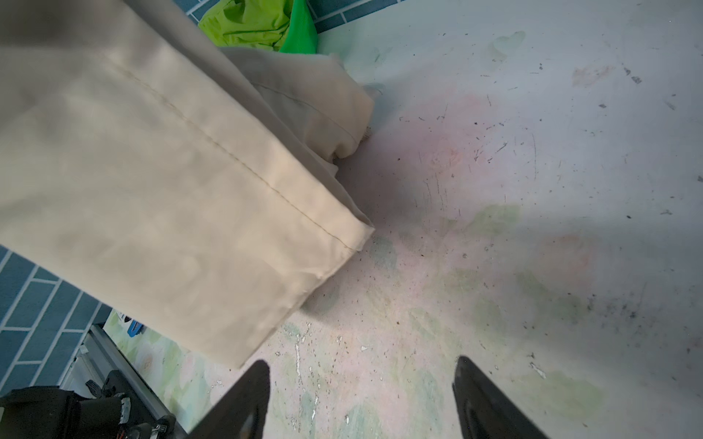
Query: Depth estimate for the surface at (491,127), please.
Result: 0.278 m
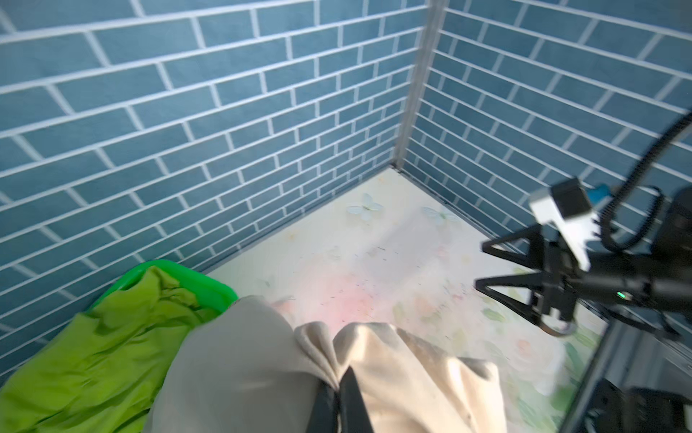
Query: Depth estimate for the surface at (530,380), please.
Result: 0.506 m
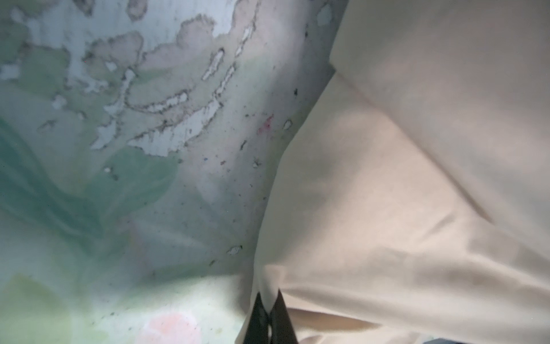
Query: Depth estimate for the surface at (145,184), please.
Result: 0.078 m
